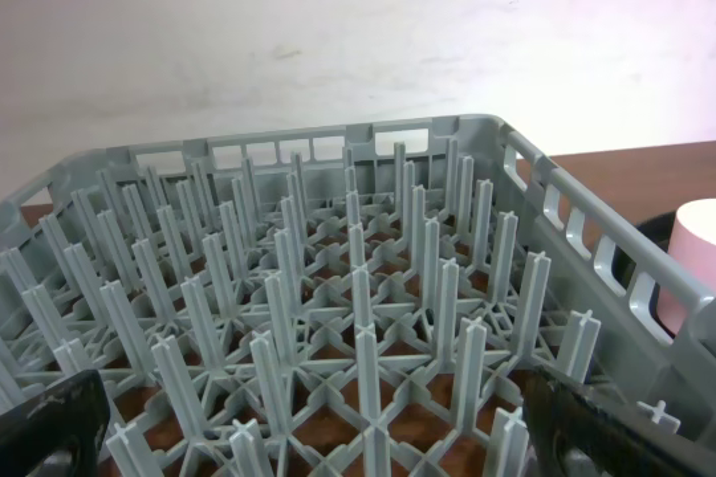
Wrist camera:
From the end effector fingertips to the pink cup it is 28.5 cm.
